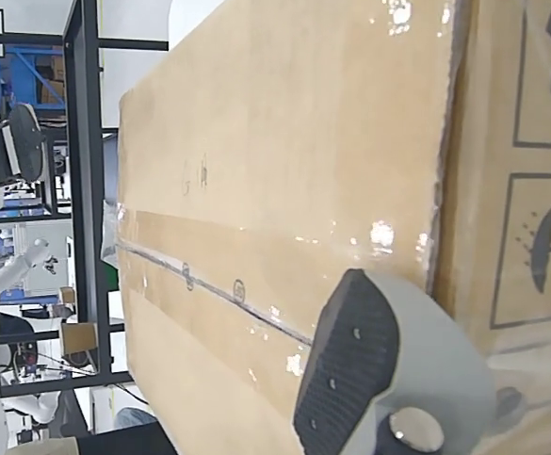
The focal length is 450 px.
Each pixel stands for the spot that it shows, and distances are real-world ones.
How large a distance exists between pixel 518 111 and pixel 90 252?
86.5 cm

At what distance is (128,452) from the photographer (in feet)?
3.037

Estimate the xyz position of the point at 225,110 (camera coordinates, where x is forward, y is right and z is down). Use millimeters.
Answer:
(189, -20, -45)

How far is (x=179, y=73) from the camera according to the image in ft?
0.770

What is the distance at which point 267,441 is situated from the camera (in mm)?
176

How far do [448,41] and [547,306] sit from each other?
65mm

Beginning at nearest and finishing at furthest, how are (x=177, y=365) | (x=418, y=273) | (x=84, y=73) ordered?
(x=418, y=273)
(x=177, y=365)
(x=84, y=73)

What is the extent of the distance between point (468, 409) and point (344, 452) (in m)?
0.022

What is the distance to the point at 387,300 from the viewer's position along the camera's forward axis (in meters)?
0.095

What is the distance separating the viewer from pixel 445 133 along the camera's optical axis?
0.102m

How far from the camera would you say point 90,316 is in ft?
3.080

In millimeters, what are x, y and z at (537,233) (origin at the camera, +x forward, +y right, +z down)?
(115, 56, 2)

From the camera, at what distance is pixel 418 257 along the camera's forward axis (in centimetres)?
10.7

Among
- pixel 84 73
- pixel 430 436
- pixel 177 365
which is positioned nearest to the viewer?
pixel 430 436

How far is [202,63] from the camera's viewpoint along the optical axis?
20.7 cm

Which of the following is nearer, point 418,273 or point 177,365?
point 418,273

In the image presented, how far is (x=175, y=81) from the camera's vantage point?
240 millimetres

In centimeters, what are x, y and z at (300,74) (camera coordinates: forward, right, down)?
(14.3, 0.7, -4.3)

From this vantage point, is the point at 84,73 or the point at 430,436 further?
the point at 84,73

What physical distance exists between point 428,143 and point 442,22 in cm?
2.4

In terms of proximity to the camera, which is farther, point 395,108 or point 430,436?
point 395,108

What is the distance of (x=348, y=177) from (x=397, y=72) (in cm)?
2.8
